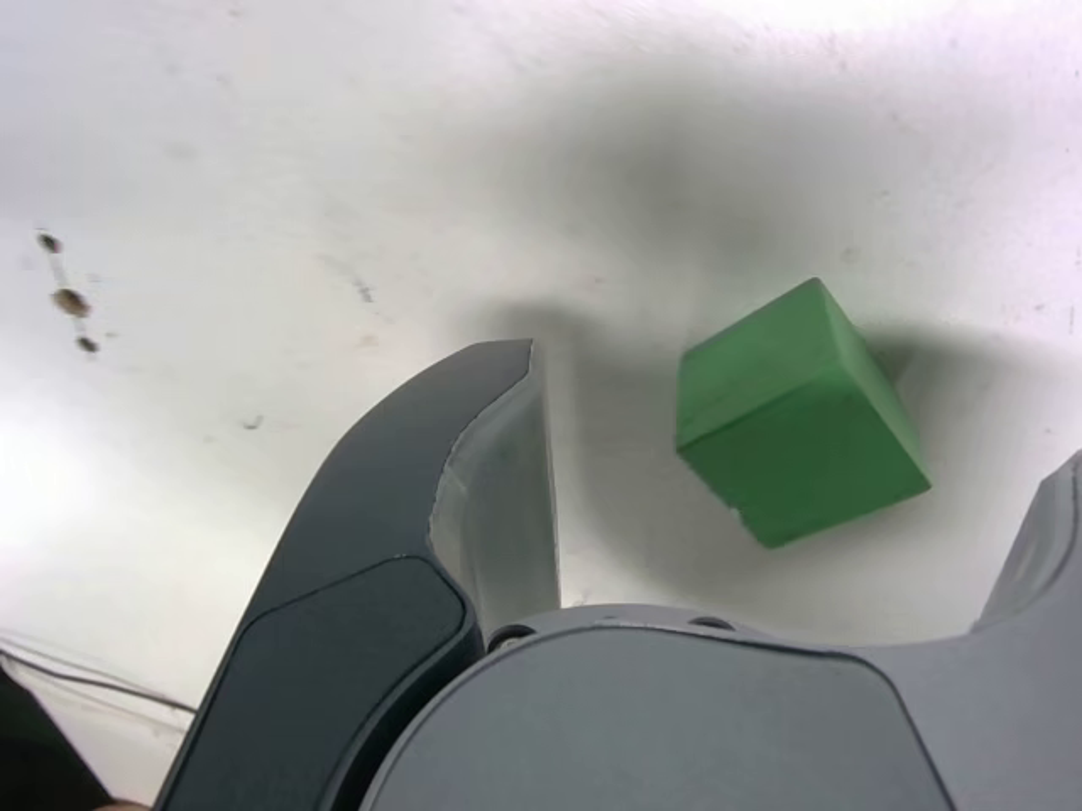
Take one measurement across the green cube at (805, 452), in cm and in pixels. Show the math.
Real span: about 5.4 cm
Opposite edges: (730, 327), (846, 521)
Span in the image = sqrt((846 - 730)^2 + (521 - 327)^2) = 226 px
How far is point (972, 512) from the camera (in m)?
0.190
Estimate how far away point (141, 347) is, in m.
0.218
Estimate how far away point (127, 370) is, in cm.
22.6
